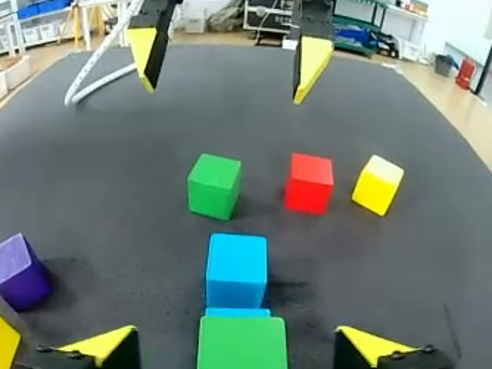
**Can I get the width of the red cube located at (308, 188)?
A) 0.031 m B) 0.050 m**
A

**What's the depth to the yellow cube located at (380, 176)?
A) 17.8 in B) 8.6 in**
B

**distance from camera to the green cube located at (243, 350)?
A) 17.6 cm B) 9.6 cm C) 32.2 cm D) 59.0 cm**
B

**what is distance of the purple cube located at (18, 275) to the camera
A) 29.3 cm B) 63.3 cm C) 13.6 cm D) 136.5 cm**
C

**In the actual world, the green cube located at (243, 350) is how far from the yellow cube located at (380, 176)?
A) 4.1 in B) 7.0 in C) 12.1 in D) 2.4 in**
B

